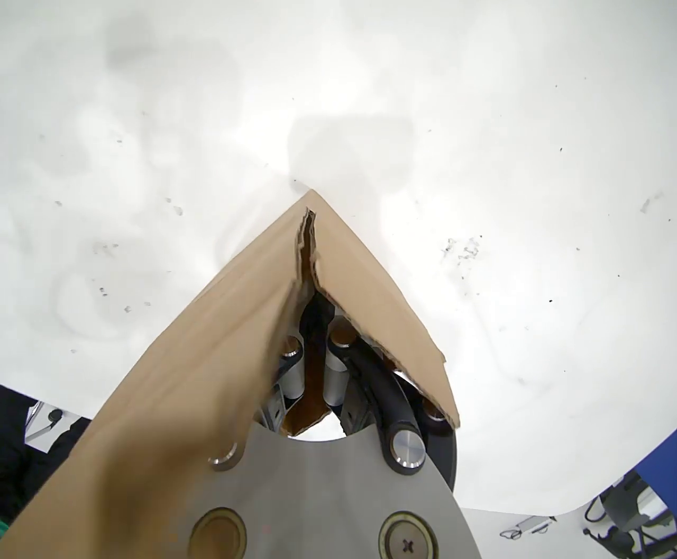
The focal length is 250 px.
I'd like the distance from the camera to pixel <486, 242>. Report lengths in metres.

around 0.168 m

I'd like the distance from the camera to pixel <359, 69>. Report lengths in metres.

around 0.132 m

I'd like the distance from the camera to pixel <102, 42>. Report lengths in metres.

around 0.125 m

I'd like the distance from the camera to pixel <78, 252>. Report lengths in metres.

around 0.174 m

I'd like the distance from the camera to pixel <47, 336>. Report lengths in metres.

around 0.204 m

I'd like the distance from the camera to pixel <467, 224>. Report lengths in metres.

around 0.164 m

